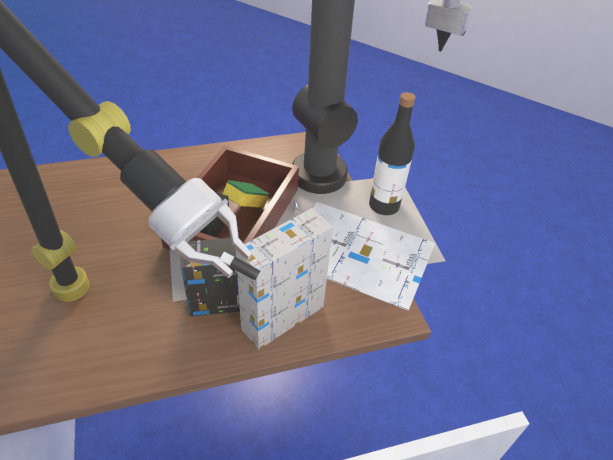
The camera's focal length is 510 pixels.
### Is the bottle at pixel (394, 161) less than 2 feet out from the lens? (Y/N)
N

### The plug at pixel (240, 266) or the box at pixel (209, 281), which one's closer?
plug

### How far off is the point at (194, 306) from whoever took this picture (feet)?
3.2

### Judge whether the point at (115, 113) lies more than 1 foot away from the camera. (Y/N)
Y

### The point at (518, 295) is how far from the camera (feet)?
6.8

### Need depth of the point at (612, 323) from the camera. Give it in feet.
6.6

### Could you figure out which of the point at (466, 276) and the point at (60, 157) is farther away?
point at (60, 157)

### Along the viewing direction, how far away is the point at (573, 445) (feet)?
5.4

